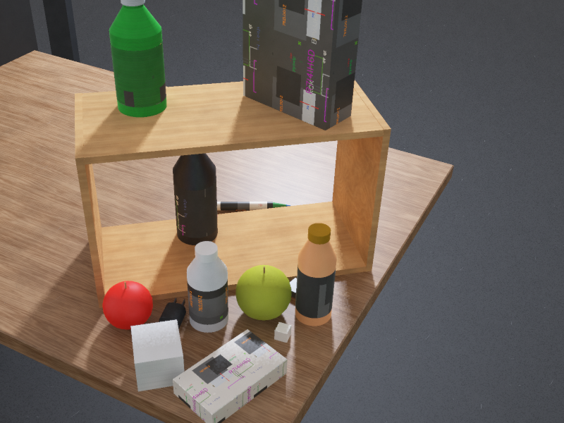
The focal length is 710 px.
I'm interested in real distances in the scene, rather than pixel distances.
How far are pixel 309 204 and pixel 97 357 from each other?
460 mm

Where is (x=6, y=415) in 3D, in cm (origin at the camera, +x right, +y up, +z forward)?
(-65.6, -48.7, 169.3)

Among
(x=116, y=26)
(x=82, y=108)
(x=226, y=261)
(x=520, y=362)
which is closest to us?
(x=116, y=26)

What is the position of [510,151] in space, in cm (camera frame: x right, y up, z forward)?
(89.5, 23.4, 278.7)

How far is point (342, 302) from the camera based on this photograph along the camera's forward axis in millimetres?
1044

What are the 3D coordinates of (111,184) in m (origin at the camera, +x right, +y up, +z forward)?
(-0.308, 0.049, 1.281)

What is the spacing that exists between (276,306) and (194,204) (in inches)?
8.56

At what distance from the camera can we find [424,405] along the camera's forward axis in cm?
175.8

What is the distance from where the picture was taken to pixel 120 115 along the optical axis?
969 millimetres

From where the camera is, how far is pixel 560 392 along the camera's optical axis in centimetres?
180.4

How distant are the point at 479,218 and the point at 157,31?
68.04 inches

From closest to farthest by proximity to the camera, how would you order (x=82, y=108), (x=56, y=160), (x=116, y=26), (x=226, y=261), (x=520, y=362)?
1. (x=116, y=26)
2. (x=82, y=108)
3. (x=226, y=261)
4. (x=56, y=160)
5. (x=520, y=362)

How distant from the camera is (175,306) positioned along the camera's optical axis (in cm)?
99.2

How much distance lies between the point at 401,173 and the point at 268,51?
47.8cm

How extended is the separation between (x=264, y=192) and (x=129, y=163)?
0.269m

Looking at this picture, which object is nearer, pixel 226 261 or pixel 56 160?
pixel 226 261

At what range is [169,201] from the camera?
124.3 cm

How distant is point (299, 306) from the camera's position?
995 mm

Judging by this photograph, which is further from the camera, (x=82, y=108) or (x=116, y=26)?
(x=82, y=108)

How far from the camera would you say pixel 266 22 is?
93.7 cm

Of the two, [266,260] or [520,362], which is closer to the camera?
[266,260]

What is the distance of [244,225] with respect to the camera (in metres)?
1.175

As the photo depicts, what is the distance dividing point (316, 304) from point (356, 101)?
0.297 m
